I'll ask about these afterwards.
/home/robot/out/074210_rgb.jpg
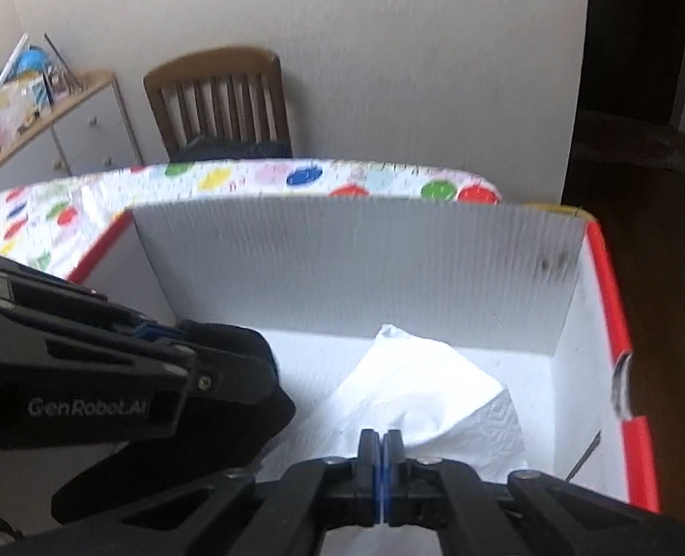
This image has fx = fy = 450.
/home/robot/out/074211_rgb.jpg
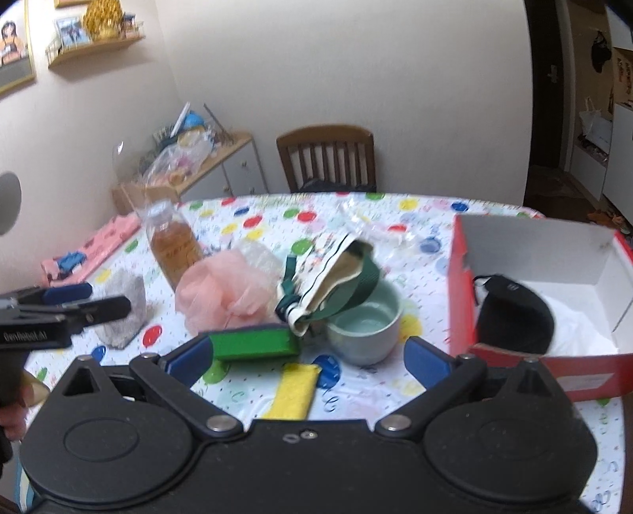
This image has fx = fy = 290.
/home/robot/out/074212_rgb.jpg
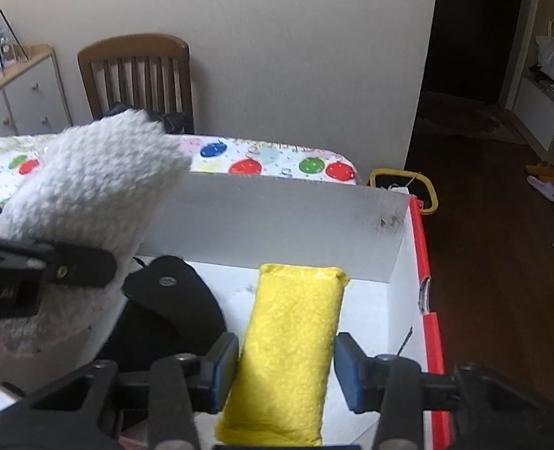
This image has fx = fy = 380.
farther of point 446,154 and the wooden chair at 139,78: point 446,154
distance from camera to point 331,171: 49.9 centimetres
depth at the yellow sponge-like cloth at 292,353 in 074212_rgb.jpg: 13.7 centimetres
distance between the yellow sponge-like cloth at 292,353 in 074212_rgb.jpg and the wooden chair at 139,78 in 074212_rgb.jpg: 127.0 centimetres
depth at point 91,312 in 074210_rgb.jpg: 15.6 centimetres
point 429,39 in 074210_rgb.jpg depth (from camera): 97.5 centimetres
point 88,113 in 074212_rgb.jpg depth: 129.4 centimetres
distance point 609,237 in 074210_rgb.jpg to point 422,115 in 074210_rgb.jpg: 91.1 centimetres
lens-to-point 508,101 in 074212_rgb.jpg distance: 239.5 centimetres
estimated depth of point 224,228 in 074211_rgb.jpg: 64.9 centimetres
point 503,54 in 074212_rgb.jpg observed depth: 227.1 centimetres
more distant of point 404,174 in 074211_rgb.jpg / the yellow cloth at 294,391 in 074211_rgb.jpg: point 404,174 in 074211_rgb.jpg
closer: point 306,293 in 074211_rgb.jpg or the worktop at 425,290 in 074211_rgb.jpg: point 306,293 in 074211_rgb.jpg
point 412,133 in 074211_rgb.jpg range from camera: 109.2 centimetres
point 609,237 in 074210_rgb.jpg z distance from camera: 148.4 centimetres
